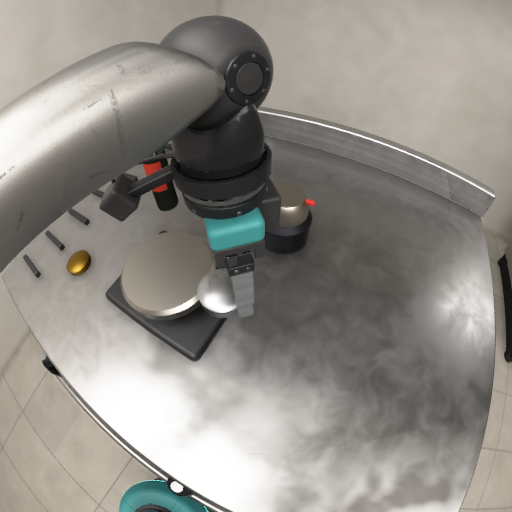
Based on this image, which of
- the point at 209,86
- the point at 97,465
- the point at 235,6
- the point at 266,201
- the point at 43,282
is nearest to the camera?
the point at 209,86

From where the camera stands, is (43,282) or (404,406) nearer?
(404,406)

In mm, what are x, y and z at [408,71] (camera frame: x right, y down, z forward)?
(1189, -1439, 1323)

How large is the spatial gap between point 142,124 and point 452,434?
1.842 ft

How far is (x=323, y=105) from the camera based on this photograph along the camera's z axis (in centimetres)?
194.1

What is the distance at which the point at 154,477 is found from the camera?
0.817 meters

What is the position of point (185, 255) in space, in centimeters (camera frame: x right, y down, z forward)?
(-12.2, -0.1, 42.1)

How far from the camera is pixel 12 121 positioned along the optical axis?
49 mm

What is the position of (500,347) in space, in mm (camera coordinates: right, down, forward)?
(1763, 660, 1103)

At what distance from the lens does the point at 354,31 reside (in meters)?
1.290

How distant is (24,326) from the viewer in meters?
1.204

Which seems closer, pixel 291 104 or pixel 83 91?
pixel 83 91

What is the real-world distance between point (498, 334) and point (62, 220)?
2537 mm

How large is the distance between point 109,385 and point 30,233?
0.387 m

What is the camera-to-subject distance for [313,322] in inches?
16.41

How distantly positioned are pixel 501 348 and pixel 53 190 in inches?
87.59

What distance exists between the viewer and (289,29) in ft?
4.929

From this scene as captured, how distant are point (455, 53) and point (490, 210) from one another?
1487mm

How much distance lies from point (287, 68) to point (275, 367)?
2372 mm

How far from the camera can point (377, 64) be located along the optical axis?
141.8 cm

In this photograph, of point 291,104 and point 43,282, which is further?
point 291,104

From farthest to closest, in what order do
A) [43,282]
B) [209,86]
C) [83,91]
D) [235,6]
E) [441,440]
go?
[235,6], [43,282], [441,440], [209,86], [83,91]

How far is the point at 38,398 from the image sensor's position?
97.4cm
